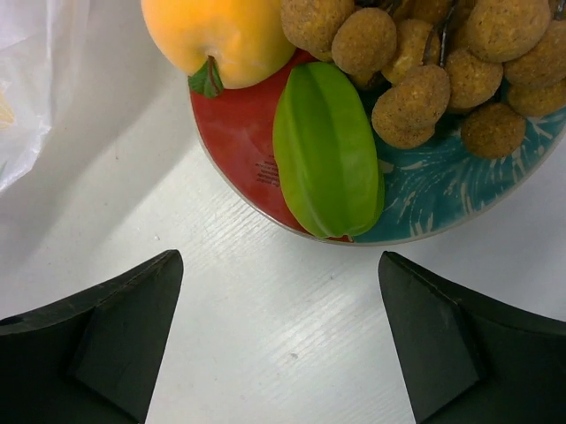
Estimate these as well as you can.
Distance, the orange-yellow mango-like fruit seen at 221,34 to the green ridged fruit seen at 327,146?
Answer: Approx. 6.4 centimetres
I want to know how far point 153,162 is from the plate seen at 239,141.
Answer: Approx. 8.0 centimetres
Quick check: how far is point 164,215 from point 440,180?
Answer: Approx. 18.5 centimetres
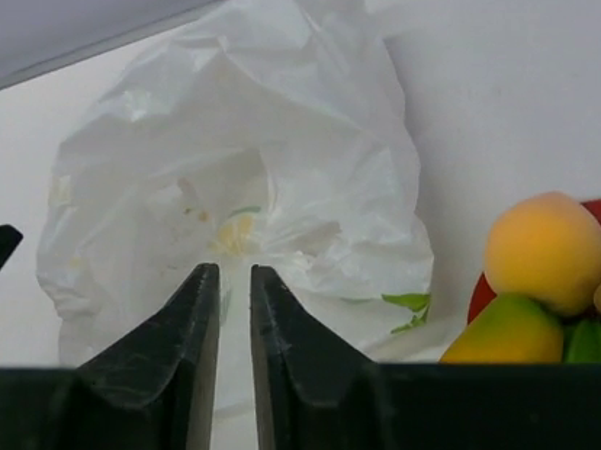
Distance, point 423,96 to the fake fruits seen at 548,250?
Answer: Approx. 23.7 centimetres
I want to know how far point 209,141 is from point 325,202.
Answer: Approx. 11.2 centimetres
Quick check: how far is point 475,109 from point 421,74?
Answer: Approx. 6.8 centimetres
